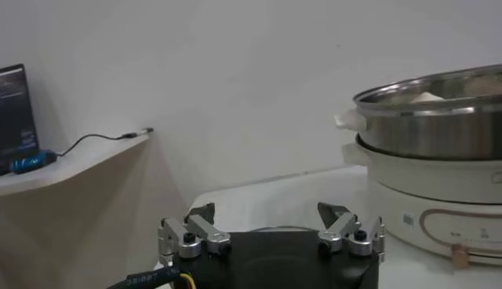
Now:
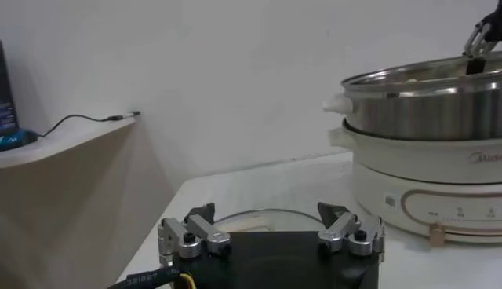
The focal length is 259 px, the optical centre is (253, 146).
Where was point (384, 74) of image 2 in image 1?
[397, 87]
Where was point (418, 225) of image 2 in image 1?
[439, 246]
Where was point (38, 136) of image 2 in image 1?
[57, 155]
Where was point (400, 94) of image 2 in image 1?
[415, 113]
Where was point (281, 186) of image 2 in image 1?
[294, 201]
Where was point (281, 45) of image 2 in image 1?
[291, 60]
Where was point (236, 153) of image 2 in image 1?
[248, 167]
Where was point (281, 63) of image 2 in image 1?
[292, 77]
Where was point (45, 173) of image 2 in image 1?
[63, 190]
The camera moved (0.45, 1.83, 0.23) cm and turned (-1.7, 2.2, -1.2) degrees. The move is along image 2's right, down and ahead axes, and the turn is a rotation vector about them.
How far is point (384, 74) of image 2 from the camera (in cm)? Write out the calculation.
Same point in image 1: (397, 87)
Lens distortion: small
Corrected for the turn = (397, 87) rotated by (1.7, -2.2, 1.2) degrees = (386, 83)
Parallax in y = 83 - 74 = 9 px, too small to triangulate
Estimated depth ≈ 51.5 cm
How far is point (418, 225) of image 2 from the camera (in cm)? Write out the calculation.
Same point in image 1: (439, 246)
Lens distortion: small
Corrected for the turn = (439, 246) rotated by (1.7, -2.2, 1.2) degrees = (420, 238)
Parallax in y = 238 - 225 = 13 px
Pixels from centre = 238 - 146 = 92 px
Depth = (focal length × move down - pixels from centre × move ahead) / parallax = (259 × 1.83 - 92 × 0.23) / 13 = (473.97 - 21.16) / 13 = 452.81 / 13 = 34.8 cm
